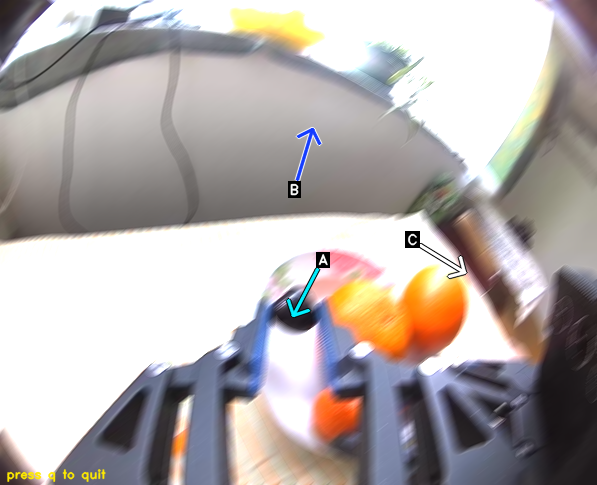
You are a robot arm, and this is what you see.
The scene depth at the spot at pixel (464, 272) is 34.5 centimetres.
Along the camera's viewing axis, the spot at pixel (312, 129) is 37.4 centimetres out.
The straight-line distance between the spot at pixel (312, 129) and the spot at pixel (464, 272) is 39.1 centimetres.
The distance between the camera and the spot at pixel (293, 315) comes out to 11.5 centimetres.
